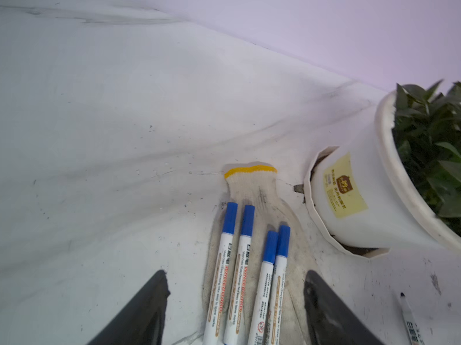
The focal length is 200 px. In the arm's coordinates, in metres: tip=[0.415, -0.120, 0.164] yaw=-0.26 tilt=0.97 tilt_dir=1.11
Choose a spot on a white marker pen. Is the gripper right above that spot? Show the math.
White marker pen: pixel (224, 246)
Where the gripper would land: (198, 281)
Error right in the image ~ 0.024 m
Error up in the image ~ 0.031 m
Image right, in the arm's axes = (cos(yaw), sin(yaw)) = (cos(-0.26), sin(-0.26)) = (0.966, -0.257)
Image up, in the arm's axes = (-sin(yaw), cos(yaw)) = (0.257, 0.966)
Move = error right * image right + error up * image up = 0.024 * (0.966, -0.257) + 0.031 * (0.257, 0.966) = (0.031, 0.024) m
Goal = tip + move = (0.415, -0.120) + (0.031, 0.024) = (0.446, -0.096) m
Length of the move = sqrt(0.031**2 + 0.024**2) = 0.039 m
Lined up (within 0.02 m)? 0.039 >= 0.02, so no
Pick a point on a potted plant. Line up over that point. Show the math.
Potted plant: pixel (430, 126)
Where the gripper would land: (198, 281)
Error right in the image ~ 0.159 m
Error up in the image ~ 0.106 m
Image right, in the arm's axes = (cos(yaw), sin(yaw)) = (cos(-0.26), sin(-0.26)) = (0.966, -0.257)
Image up, in the arm's axes = (-sin(yaw), cos(yaw)) = (0.257, 0.966)
Move = error right * image right + error up * image up = 0.159 * (0.966, -0.257) + 0.106 * (0.257, 0.966) = (0.181, 0.062) m
Goal = tip + move = (0.415, -0.120) + (0.181, 0.062) = (0.596, -0.058) m
Length of the move = sqrt(0.181**2 + 0.062**2) = 0.191 m
Lined up to begin with (within 0.02 m)? 0.191 >= 0.02, so no
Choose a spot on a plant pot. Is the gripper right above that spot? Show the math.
Plant pot: pixel (372, 209)
Where the gripper would land: (198, 281)
Error right in the image ~ 0.155 m
Error up in the image ~ 0.060 m
Image right, in the arm's axes = (cos(yaw), sin(yaw)) = (cos(-0.26), sin(-0.26)) = (0.966, -0.257)
Image up, in the arm's axes = (-sin(yaw), cos(yaw)) = (0.257, 0.966)
Move = error right * image right + error up * image up = 0.155 * (0.966, -0.257) + 0.060 * (0.257, 0.966) = (0.165, 0.018) m
Goal = tip + move = (0.415, -0.120) + (0.165, 0.018) = (0.580, -0.102) m
Length of the move = sqrt(0.165**2 + 0.018**2) = 0.166 m
Lined up (within 0.02 m)? 0.166 >= 0.02, so no
